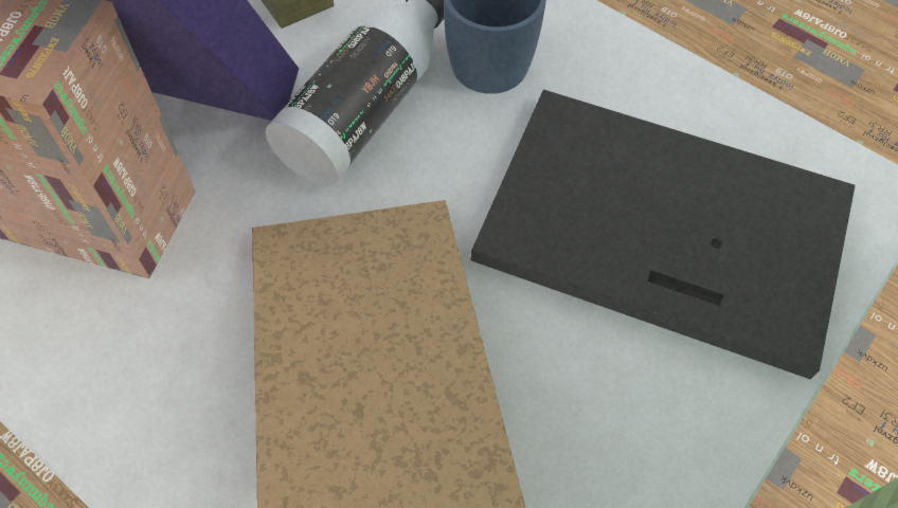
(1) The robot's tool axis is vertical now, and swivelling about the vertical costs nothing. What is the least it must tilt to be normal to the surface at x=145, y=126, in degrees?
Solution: 90 degrees
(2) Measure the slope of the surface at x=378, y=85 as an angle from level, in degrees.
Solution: 47 degrees
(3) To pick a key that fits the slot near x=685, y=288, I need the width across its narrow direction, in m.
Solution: 0.009 m
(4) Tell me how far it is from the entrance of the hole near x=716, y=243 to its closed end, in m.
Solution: 0.004 m
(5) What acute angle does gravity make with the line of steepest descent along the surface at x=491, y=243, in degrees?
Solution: 90 degrees
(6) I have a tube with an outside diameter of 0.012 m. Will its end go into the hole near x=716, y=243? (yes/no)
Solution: no
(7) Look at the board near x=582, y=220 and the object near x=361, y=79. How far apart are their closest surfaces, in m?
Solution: 0.081 m
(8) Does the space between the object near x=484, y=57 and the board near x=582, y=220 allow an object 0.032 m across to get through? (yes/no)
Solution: no
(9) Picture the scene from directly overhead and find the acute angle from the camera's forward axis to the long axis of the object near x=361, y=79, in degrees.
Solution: 30 degrees
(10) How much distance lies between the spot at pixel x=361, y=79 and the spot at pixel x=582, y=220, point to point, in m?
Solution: 0.170 m
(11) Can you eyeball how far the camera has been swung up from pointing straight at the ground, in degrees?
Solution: 30 degrees
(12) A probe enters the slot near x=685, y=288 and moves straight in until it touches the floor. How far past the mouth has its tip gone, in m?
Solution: 0.008 m
